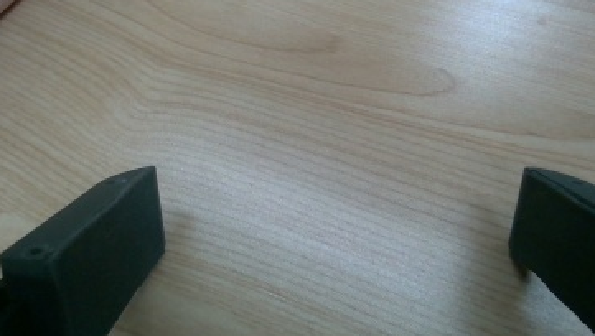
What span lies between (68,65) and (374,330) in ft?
0.424

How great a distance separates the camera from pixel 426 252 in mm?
95

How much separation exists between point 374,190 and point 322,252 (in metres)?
0.023

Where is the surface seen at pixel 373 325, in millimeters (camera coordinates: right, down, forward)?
(19, 39, 89)

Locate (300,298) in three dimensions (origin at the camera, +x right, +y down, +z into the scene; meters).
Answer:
(0.001, 0.033, 0.092)

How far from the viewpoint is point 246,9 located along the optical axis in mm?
133

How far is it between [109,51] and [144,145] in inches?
1.67

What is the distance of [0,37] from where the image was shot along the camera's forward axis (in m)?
0.130

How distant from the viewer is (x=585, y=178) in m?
0.102

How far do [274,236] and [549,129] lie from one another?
91 mm

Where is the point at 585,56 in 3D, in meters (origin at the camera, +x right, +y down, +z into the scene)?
(0.101, -0.039, 0.121)

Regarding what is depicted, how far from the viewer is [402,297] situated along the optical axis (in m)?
0.091

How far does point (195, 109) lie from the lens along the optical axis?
116 millimetres

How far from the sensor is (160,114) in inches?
4.53

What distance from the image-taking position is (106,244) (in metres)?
0.065

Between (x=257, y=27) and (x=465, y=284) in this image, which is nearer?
(x=465, y=284)

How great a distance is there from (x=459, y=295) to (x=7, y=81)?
0.511 feet

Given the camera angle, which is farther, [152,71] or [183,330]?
[152,71]

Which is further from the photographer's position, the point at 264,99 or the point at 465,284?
the point at 264,99

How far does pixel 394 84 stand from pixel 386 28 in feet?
0.083

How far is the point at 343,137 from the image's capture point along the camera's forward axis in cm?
11.0
